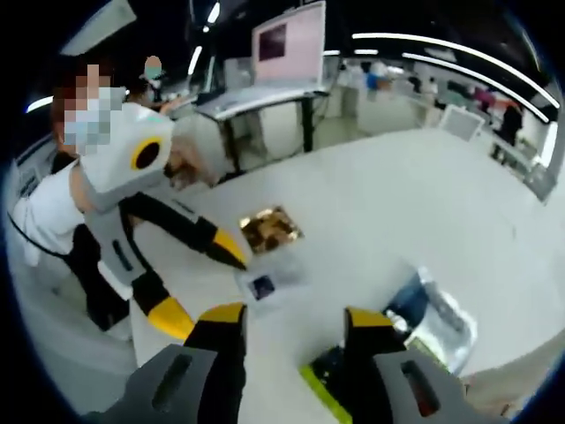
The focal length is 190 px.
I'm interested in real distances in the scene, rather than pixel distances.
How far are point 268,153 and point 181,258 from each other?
5.170ft

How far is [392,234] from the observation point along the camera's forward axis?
0.686ft

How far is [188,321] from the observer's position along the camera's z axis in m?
0.100

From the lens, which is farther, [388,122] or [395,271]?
[388,122]

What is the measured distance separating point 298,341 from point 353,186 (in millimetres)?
236

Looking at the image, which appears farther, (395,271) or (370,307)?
(395,271)

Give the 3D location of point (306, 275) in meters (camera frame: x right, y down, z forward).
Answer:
(0.013, 0.055, 0.182)

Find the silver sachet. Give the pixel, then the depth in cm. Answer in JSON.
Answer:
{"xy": [265, 284], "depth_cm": 17.6}

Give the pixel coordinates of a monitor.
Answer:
[287, 44]

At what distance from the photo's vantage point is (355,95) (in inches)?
91.83

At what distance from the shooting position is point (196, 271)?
19.0cm

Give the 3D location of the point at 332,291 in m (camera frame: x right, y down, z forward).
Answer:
(0.036, 0.067, 0.166)

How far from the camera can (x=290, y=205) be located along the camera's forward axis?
261 millimetres

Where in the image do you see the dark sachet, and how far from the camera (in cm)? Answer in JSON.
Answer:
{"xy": [433, 309], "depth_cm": 12.9}

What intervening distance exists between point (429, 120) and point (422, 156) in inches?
82.54

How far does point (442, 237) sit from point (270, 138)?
159.0 centimetres

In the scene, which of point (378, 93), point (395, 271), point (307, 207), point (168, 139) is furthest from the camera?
point (378, 93)

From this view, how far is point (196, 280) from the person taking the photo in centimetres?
18.2

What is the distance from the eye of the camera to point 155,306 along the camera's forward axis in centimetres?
9.0

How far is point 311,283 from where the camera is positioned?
0.175m
